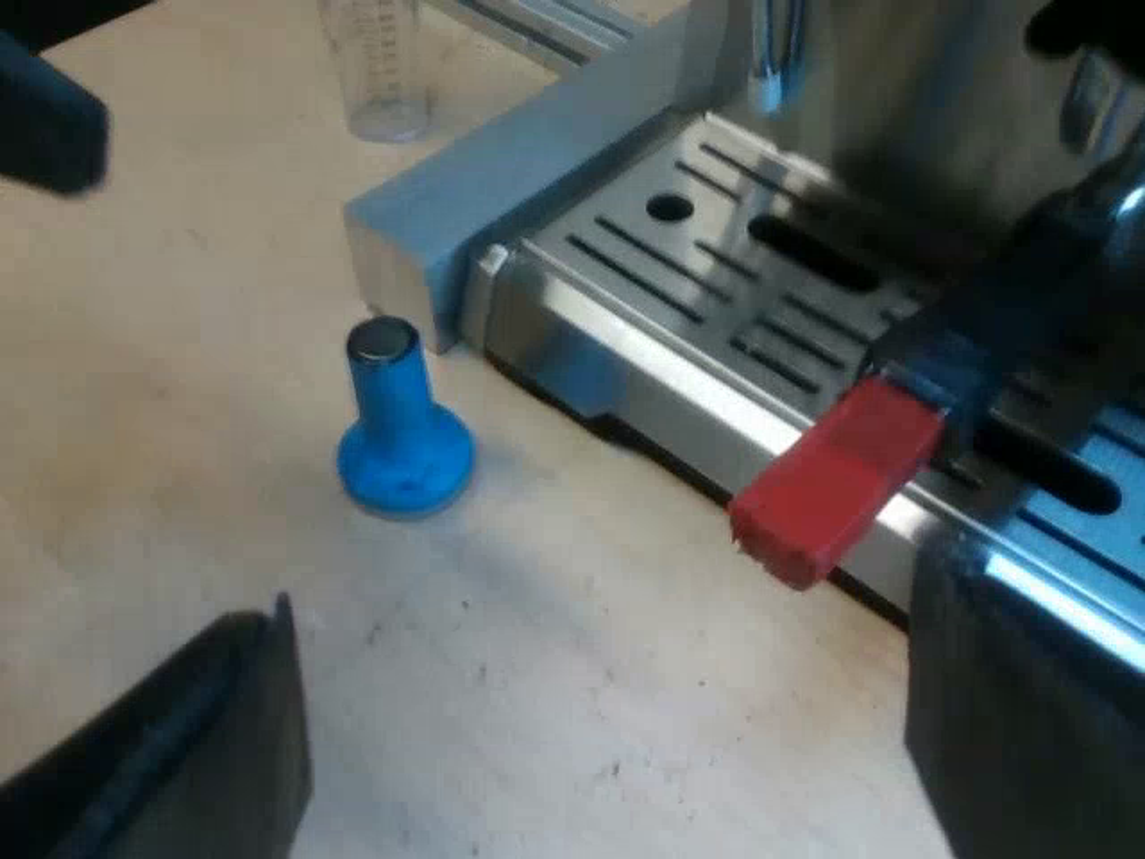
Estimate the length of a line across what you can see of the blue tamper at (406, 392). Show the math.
Physical size ≈ 7.7 cm
Opposite edges: (406, 321), (406, 518)
Apparent size = 518 - 321 = 197 px
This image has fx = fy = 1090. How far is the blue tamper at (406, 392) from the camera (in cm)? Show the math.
Distance = focal length * physical size / apparent size = 1090 * 7.7 / 197 = 42.6 cm
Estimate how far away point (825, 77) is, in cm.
44.0
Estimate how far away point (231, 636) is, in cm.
9.6
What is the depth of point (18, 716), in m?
0.368
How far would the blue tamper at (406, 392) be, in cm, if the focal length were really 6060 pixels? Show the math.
Distance = focal length * physical size / apparent size = 6060 * 7.7 / 197 = 236.9 cm
